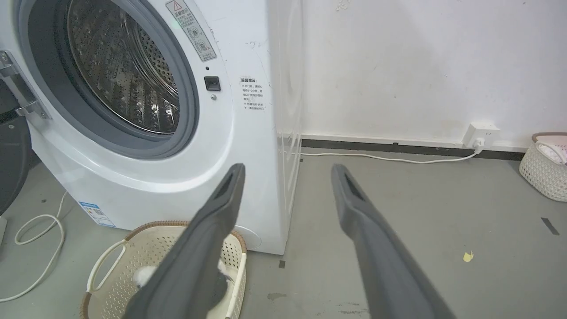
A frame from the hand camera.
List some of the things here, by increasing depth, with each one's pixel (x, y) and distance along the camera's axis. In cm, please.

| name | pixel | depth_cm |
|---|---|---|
| beige plastic laundry basket | [148, 244] | 53.5 |
| white front-loading washing machine | [139, 109] | 58.7 |
| white power socket | [490, 133] | 77.8 |
| white power cord | [478, 144] | 80.0 |

